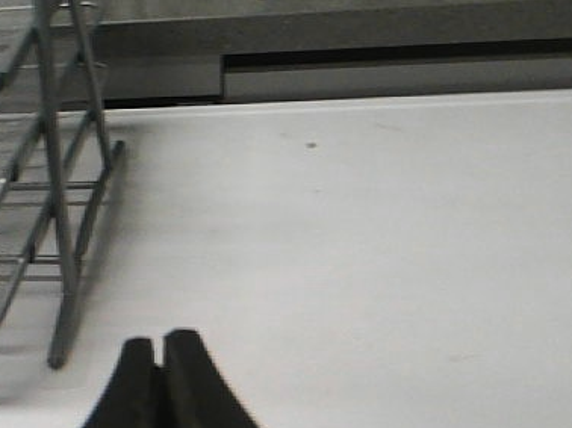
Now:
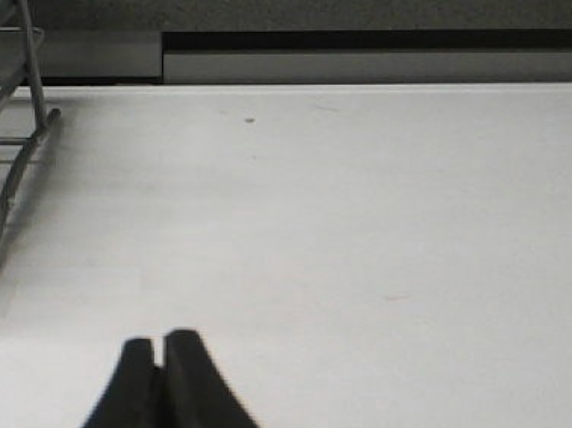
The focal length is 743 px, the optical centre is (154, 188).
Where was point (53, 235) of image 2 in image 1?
[125, 289]
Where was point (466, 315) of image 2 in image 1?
[531, 384]
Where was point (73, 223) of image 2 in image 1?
[143, 275]
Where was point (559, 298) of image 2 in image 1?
out of view
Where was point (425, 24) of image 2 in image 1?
[493, 36]
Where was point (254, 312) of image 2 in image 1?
[320, 380]
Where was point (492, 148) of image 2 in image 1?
[562, 176]
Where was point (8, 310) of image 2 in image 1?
[87, 378]
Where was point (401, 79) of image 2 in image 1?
[468, 89]
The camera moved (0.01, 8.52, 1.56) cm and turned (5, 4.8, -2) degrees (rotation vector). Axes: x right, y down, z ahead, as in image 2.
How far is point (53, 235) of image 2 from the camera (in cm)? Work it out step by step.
Match in image 1: (125, 289)
Lens distortion: small
Without the rotation = (125, 289) rotated by (-5, -4.8, 2) degrees = (57, 355)
Disparity in y = 355 − 235 = 120 px
Pixels from centre = 355 − 188 = 167 px
Depth = (focal length × move down − pixels from centre × move ahead) / disparity = (743 × 8.52 − 167 × 1.56) / 120 = (6330.36 − 260.52) / 120 = 6069.84 / 120 = 50.6 cm
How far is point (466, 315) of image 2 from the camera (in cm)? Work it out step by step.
Match in image 1: (531, 384)
Lens distortion: small
Without the rotation = (531, 384) rotated by (-5, -4.8, 2) degrees = (457, 458)
Disparity in y = 458 − 315 = 143 px
Pixels from centre = 458 − 188 = 270 px
Depth = (focal length × move down − pixels from centre × move ahead) / disparity = (743 × 8.52 − 270 × 1.56) / 143 = (6330.36 − 421.2) / 143 = 5909.16 / 143 = 41.3 cm
